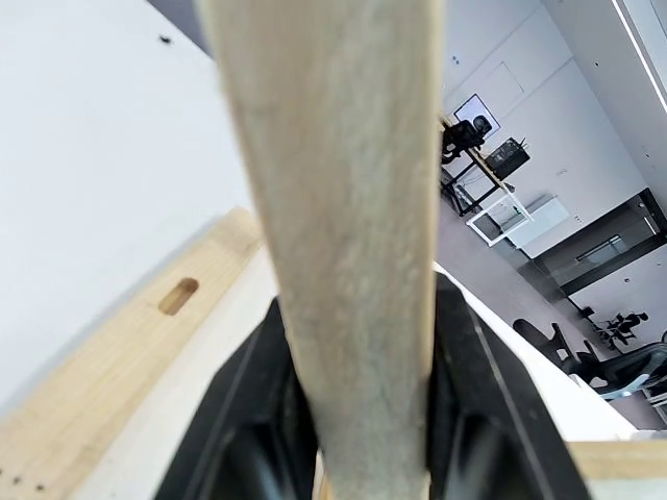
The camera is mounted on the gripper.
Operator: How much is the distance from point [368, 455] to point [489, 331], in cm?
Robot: 3.5 cm
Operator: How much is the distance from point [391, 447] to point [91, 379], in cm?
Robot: 16.7 cm
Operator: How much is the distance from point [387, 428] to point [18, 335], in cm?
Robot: 18.9 cm
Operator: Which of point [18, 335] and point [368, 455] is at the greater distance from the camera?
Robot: point [18, 335]
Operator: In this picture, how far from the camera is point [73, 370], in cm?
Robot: 15.6 cm
